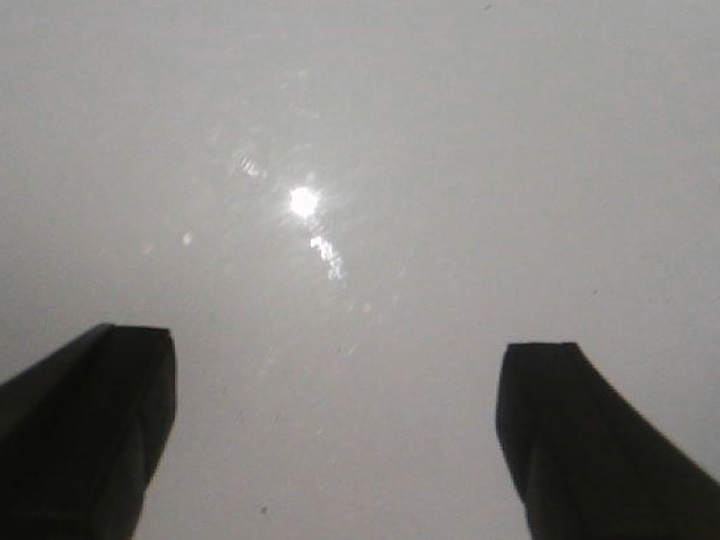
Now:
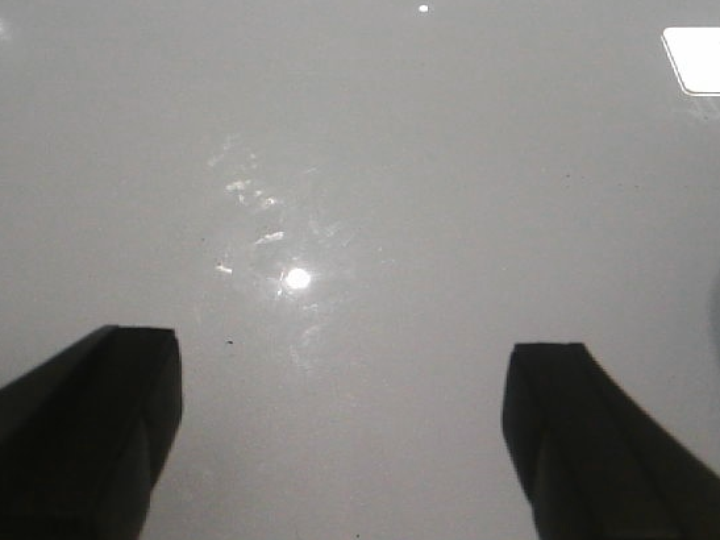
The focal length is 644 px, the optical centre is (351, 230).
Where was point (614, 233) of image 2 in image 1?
[639, 364]
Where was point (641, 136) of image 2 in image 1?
[667, 236]
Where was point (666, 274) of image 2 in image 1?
[694, 411]
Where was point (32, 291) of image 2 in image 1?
hidden
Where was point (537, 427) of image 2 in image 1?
on the gripper
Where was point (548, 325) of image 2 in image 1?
hidden
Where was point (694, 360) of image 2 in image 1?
out of view
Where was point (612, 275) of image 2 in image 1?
hidden
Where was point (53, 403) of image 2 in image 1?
on the gripper
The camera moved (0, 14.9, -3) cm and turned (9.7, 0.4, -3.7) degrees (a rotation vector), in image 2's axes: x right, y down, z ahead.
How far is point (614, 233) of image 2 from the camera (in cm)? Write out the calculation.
Same point in image 1: (639, 364)
Lens distortion: small
With the camera's turn undone = (639, 364) rotated by (-9.7, -0.4, 3.7) degrees = (636, 502)
Disparity in y = 502 − 233 = 269 px
Pixels from centre = 502 − 230 = 272 px
Depth = (focal length × move down − pixels from centre × move ahead) ÷ disparity = (644 × 14.9 − 272 × (-3)) ÷ 269 = (9595.6 − (-816)) ÷ 269 = 10411.6 ÷ 269 = 38.7 cm
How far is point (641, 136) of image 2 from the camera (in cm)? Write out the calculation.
Same point in image 1: (667, 236)
Lens distortion: small
With the camera's turn undone = (667, 236) rotated by (-9.7, -0.4, 3.7) degrees = (663, 367)
Disparity in y = 367 − 136 = 231 px
Pixels from centre = 367 − 230 = 137 px
Depth = (focal length × move down − pixels from centre × move ahead) ÷ disparity = (644 × 14.9 − 137 × (-3)) ÷ 231 = (9595.6 − (-411)) ÷ 231 = 10006.6 ÷ 231 = 43.3 cm
